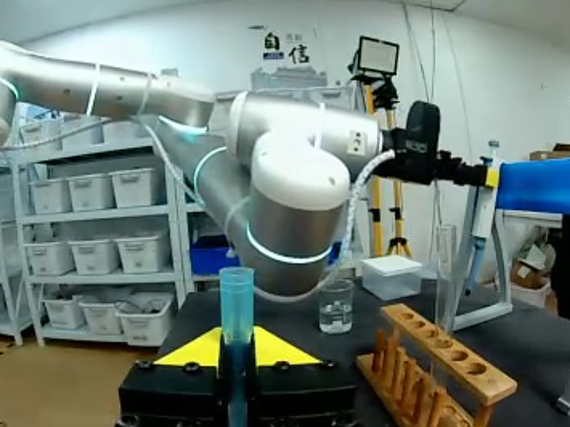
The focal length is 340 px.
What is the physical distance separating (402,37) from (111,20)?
8.368 ft

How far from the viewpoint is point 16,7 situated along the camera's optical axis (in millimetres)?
1666

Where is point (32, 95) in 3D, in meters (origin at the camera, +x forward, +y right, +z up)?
(0.429, -0.418, 0.202)

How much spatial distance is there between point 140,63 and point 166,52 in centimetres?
22.8

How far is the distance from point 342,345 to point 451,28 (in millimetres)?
3336

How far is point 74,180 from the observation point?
1.882 meters

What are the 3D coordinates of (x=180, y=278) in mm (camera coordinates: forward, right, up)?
(1957, -625, -397)

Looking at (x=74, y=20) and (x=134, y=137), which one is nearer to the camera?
(x=134, y=137)

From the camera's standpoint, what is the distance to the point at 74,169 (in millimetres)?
2250

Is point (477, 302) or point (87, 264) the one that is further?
point (87, 264)

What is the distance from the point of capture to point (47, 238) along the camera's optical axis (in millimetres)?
2256

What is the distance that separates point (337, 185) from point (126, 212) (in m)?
1.875

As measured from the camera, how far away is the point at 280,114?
1.291 feet

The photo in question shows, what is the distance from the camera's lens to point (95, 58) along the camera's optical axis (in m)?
2.299

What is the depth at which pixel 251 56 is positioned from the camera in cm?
244.8

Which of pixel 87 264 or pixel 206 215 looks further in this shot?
pixel 206 215

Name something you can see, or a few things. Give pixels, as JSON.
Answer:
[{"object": "beaker", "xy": [336, 304]}]

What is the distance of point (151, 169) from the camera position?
1.943m
